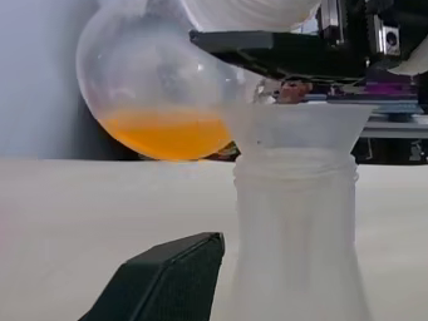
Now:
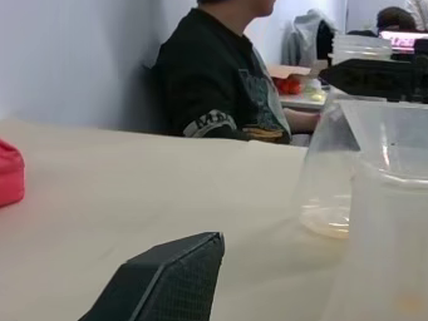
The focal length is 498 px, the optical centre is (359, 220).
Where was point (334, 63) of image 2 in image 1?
moved
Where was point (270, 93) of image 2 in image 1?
hidden
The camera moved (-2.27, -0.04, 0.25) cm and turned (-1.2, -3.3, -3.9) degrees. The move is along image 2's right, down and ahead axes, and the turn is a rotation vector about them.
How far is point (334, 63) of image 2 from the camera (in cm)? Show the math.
In image 1: it moved, so can't triangulate
Estimated depth: about 35.8 cm
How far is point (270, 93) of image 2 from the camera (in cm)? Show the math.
In image 1: hidden, so can't triangulate
Estimated depth: about 111.2 cm
